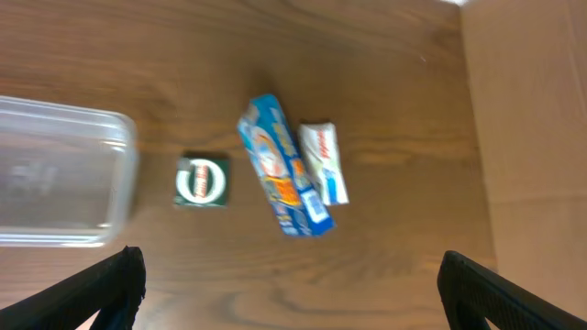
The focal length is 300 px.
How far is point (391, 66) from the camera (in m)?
0.537
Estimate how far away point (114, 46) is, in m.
0.404
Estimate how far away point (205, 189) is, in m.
0.380
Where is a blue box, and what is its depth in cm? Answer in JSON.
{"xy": [298, 206], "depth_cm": 34.7}
